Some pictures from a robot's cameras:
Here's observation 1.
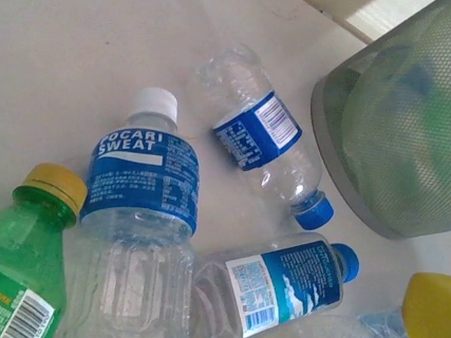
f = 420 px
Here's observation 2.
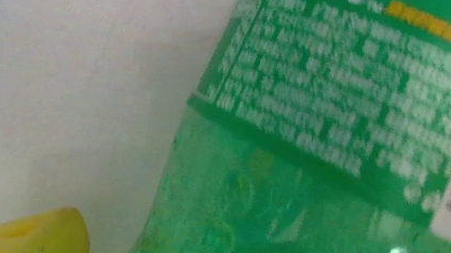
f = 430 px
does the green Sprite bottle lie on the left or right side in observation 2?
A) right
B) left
A) right
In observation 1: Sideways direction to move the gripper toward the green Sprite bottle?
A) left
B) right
A) left
